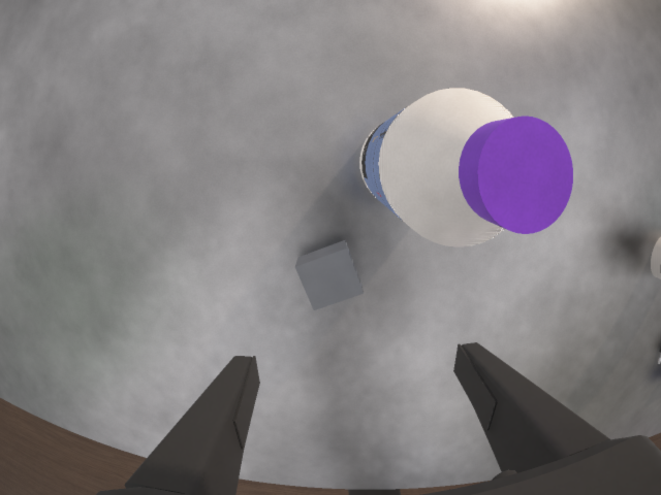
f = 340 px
Who's closer to the camera, the bottle seen at x=493, y=168 or the block seen at x=328, y=275?
The bottle
i need the depth for the surface at x=146, y=144
Round it.
8 in
Are the camera and the surface at x=348, y=161 separated by more than 4 in?
Yes
What is the distance between the camera and the surface at x=630, y=294? Round it.
10 in
Which is more close to camera, the surface at x=286, y=140 or the surface at x=191, y=342?
The surface at x=286, y=140
